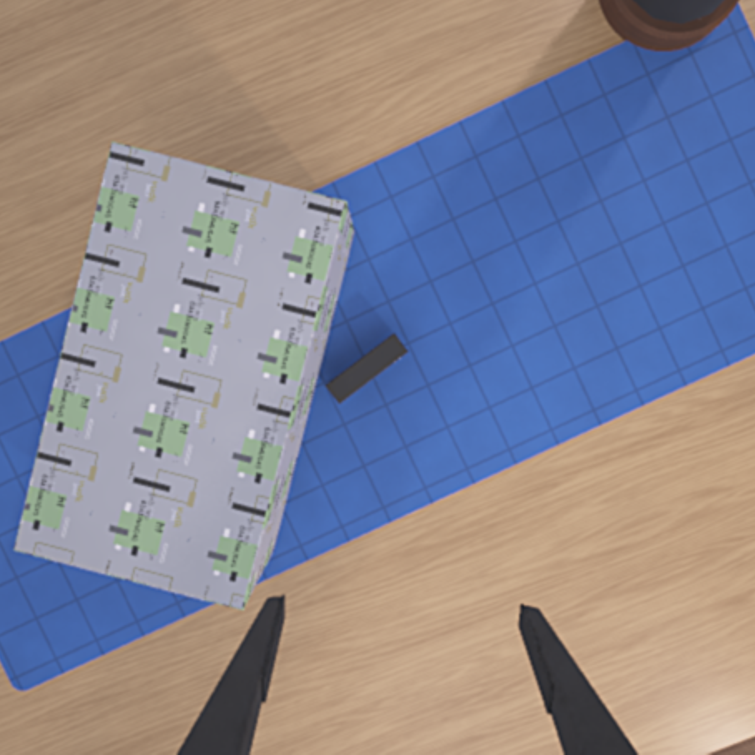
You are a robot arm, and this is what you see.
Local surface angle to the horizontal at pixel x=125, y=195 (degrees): 0
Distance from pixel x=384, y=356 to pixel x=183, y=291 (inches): 5.4
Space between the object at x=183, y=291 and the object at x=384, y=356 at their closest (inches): 0.3
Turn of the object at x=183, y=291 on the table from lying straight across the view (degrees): 76
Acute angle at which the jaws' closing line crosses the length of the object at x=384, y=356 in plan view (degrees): 39
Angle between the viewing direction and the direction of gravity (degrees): 4
